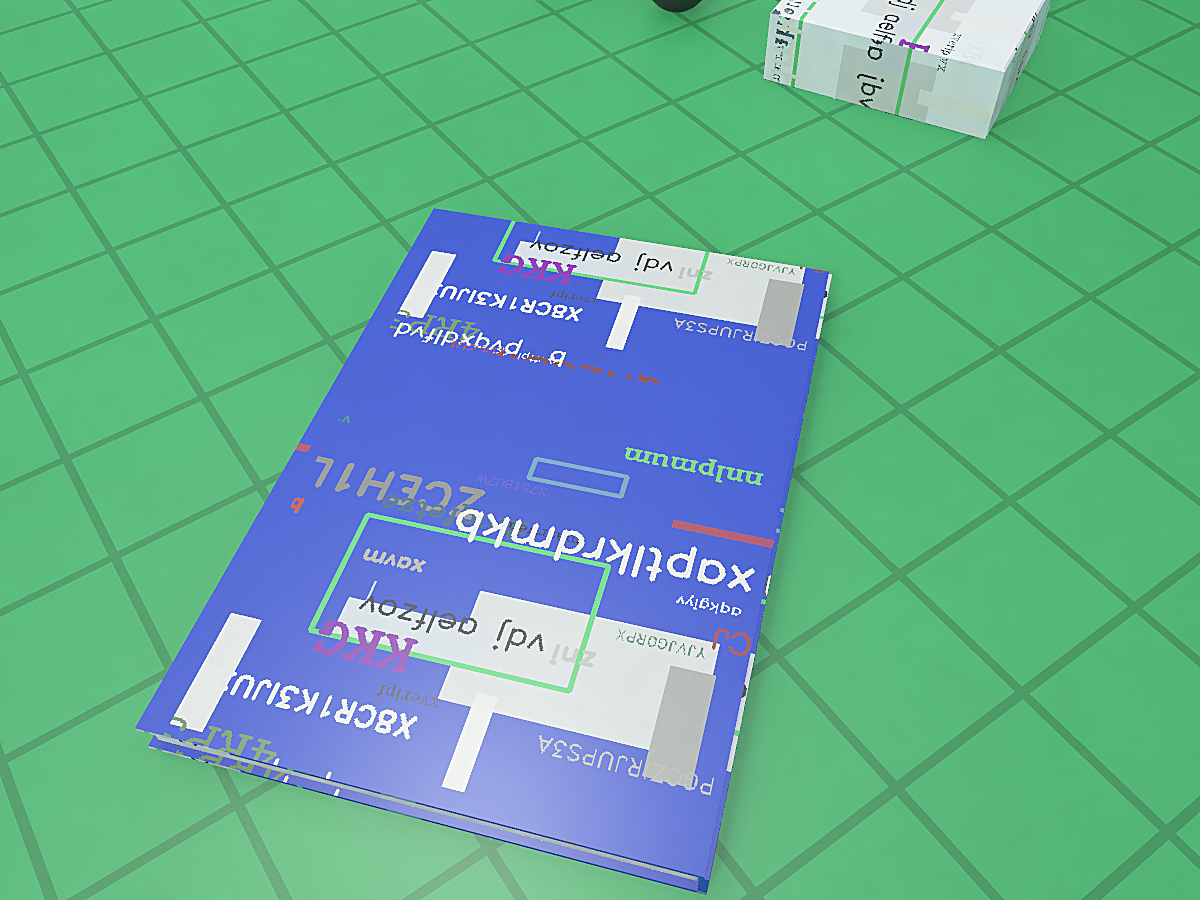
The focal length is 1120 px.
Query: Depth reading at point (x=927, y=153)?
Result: Around 392 mm.
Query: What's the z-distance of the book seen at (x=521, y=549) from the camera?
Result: Roughly 275 mm from the viewpoint.
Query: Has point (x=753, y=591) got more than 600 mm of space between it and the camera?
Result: No.
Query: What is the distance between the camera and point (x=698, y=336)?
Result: About 321 mm from the camera.
